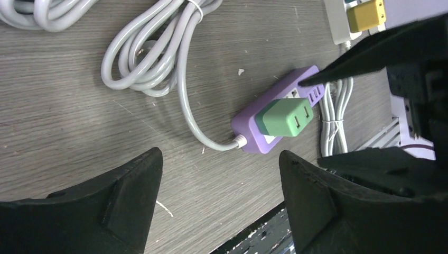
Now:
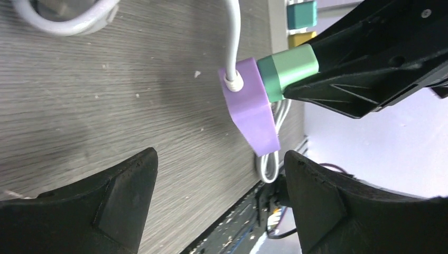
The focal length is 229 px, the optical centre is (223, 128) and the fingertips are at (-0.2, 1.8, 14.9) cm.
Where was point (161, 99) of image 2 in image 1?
[207, 99]
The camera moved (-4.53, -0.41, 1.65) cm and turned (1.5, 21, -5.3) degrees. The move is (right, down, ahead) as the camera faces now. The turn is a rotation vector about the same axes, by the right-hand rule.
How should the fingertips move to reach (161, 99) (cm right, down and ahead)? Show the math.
Same point in image 1: (207, 99)
Lens distortion: small
With the camera's turn undone = (207, 99) rotated by (-1.5, -21, 5.3) degrees = (119, 97)
Disparity in x = 119 - 161 = -42 px
Pixels from centre = 119 - 223 = -104 px
Depth = (focal length * move right - pixels from centre * move ahead) / disparity = (229 * (-4.53) - (-104) * 1.65) / (-42) = (-1037.37 - (-171.6)) / (-42) = -865.77 / (-42) = 20.6 cm
Right of the camera = (x - centre x) * depth / focal length = (161 - 223) * 20.6 / 229 = -5.6 cm
Down from the camera = (y - centre y) * depth / focal length = (99 - 128) * 20.6 / 229 = -2.6 cm
From the fingertips = (right, down, depth) - fingertips = (-5.6, -2.6, 20.6) - (-0.2, 1.8, 14.9) = (-5.4, -4.4, 5.7) cm
Would closing now pinch that exact spot? no
